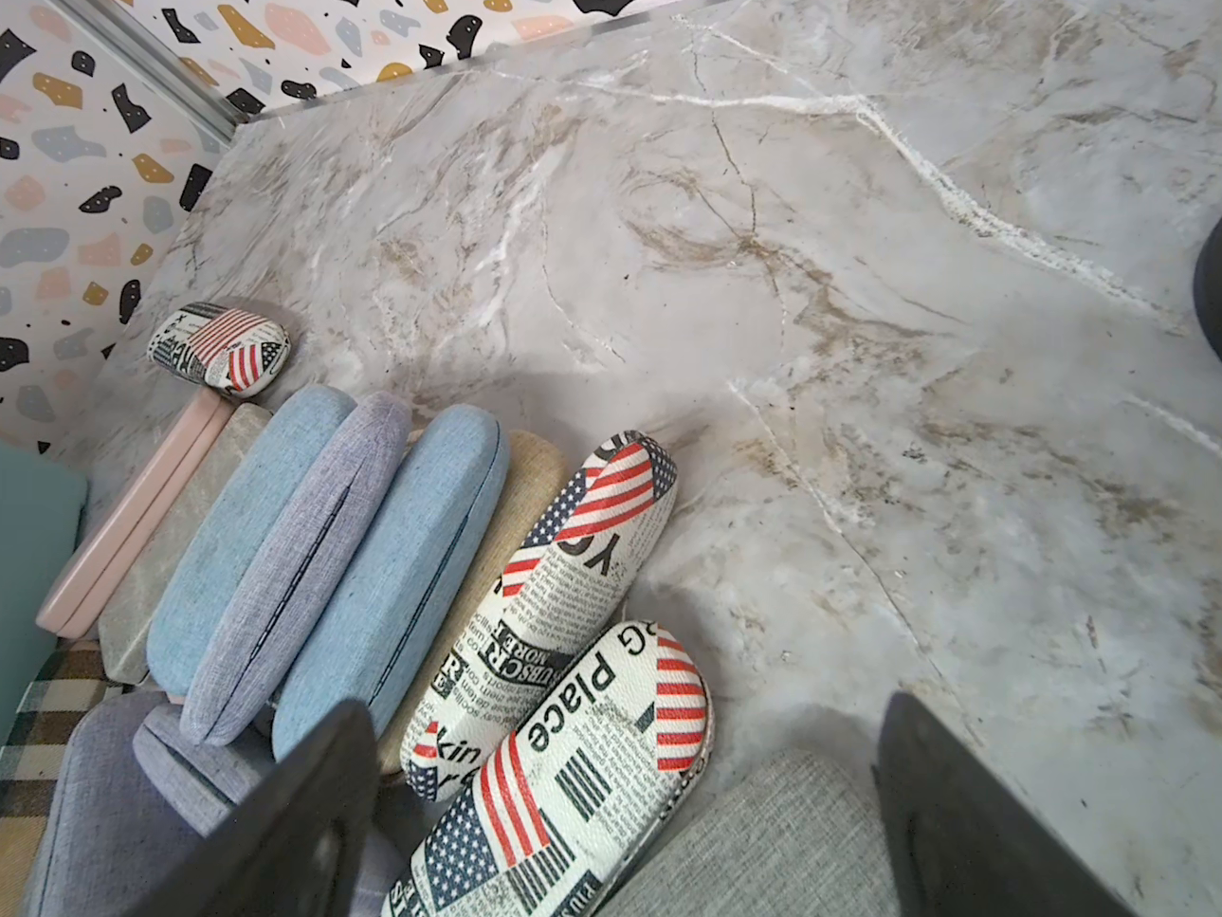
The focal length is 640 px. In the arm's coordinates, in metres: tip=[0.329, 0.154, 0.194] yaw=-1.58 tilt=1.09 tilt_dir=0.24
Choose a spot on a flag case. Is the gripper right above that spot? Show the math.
Flag case: at (568, 787)
Spot straight below the gripper: (822, 774)
Gap right in the picture ≈ -0.090 m
Gap up in the picture ≈ -0.003 m
Picture right, in the arm's axes = (cos(yaw), sin(yaw)) = (cos(-1.58), sin(-1.58)) = (-0.009, -1.000)
Picture up, in the arm's axes = (-sin(yaw), cos(yaw)) = (1.000, -0.009)
Move = gap right × picture right + gap up × picture up = -0.090 × (-0.009, -1.000) + (-0.003) × (1.000, -0.009) = (-0.002, 0.090) m
Goal = tip + move = (0.329, 0.154) + (-0.002, 0.090) = (0.327, 0.244) m
Distance to move = √((-0.002)² + 0.090²) = 0.090 m
Lined up (within 0.02 m)? 0.090 ≥ 0.02, so no
